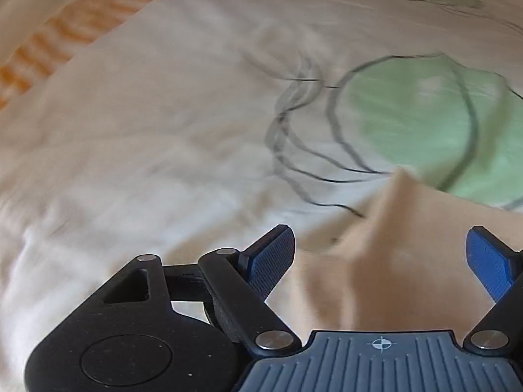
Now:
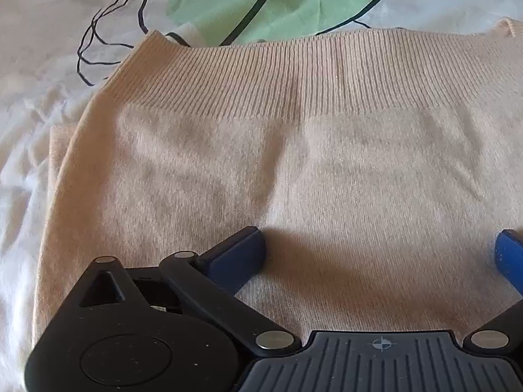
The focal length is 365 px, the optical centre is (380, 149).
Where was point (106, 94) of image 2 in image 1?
[369, 236]
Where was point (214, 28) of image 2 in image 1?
[431, 177]
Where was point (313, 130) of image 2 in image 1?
out of view
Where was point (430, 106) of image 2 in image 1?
out of view
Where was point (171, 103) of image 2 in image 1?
[425, 257]
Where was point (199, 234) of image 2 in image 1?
hidden
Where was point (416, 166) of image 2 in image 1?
out of view
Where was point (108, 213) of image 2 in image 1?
hidden
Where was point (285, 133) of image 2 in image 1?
hidden
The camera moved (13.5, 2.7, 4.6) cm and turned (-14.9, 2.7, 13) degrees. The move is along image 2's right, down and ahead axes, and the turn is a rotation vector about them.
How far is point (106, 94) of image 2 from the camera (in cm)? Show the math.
Match in image 1: (369, 236)
Lens distortion: too large to triangulate
Depth by eye: about 15.1 cm
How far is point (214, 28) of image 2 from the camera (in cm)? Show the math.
Match in image 1: (431, 177)
Lens distortion: too large to triangulate
Depth by eye: about 22.1 cm
